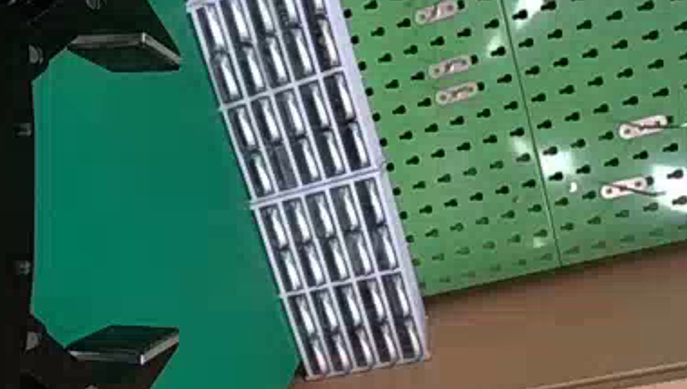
Operator: Give me the direct distance from pixel <306, 263> to pixel <335, 308>. In centimetres, please.
Robot: 9.3
Operator: Give me the direct distance from pixel <201, 31> to pixel <344, 44>. In centimetres, please.
Robot: 22.9
Operator: Give me the direct distance from pixel <190, 158> to pixel <393, 214>. In centimetres, please.
Robot: 33.5
